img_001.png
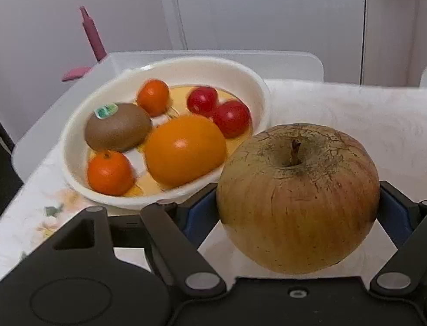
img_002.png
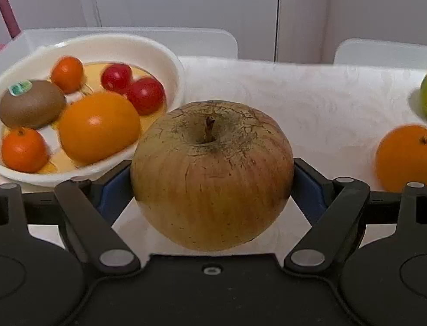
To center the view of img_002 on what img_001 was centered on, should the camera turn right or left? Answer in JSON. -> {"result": "left"}
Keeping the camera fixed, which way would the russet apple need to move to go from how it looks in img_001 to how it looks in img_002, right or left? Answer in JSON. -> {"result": "left"}
